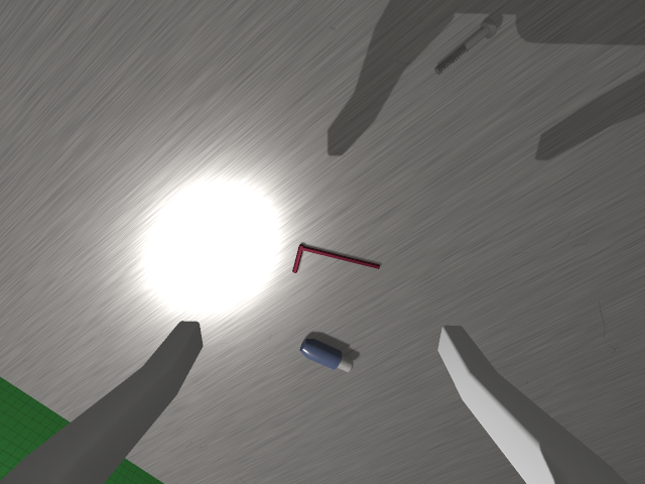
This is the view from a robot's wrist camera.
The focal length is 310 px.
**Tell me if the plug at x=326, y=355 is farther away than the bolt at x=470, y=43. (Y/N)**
Y.

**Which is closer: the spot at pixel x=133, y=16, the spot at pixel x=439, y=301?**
The spot at pixel x=133, y=16.

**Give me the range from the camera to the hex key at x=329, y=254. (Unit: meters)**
0.231 metres.

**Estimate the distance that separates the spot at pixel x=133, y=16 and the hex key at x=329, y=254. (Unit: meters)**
0.186 metres.

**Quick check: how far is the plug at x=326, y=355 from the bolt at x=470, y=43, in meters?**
0.235 metres.

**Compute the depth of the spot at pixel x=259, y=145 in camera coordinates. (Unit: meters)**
0.204 metres.

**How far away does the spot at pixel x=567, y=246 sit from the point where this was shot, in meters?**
0.230 metres.

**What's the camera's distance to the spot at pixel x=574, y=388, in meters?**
0.287 metres.

